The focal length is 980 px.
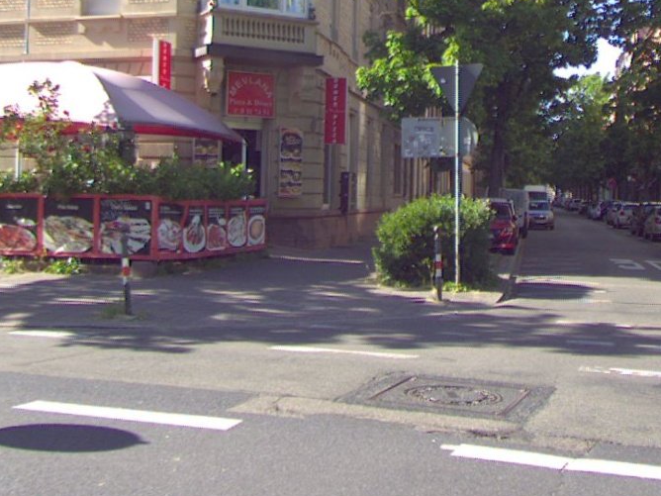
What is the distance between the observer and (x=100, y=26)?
2268 centimetres

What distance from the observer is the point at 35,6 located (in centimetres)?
2338

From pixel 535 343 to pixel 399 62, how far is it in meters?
11.3

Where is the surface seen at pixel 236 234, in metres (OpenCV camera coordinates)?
(-1.81, -0.27, 19.02)

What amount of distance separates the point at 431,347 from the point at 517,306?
3.93 m

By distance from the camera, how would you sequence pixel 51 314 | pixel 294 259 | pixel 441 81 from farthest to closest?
pixel 294 259, pixel 441 81, pixel 51 314

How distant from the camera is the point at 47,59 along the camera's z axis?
1974 cm

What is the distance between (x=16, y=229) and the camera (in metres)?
16.8

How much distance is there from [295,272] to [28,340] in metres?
7.53

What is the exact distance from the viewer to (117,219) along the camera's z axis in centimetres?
1600

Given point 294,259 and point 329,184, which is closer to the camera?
point 294,259

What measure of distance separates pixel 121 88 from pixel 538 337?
11.3 m

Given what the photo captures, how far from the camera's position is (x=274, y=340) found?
9.73 metres

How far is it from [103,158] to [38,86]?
1.66 m

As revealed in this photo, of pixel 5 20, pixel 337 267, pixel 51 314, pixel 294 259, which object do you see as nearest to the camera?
pixel 51 314

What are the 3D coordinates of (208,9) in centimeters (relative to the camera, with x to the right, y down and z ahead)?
(-269, -508, 2157)

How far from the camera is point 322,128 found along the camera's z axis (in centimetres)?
2410

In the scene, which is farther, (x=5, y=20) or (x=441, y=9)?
(x=5, y=20)

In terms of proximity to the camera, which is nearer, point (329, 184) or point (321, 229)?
point (321, 229)

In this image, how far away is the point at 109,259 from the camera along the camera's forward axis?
1620 centimetres

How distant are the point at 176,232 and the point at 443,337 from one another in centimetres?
769

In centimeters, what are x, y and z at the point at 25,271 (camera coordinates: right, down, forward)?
(-494, 35, 1617)

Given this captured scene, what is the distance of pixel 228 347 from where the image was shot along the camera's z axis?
907 cm
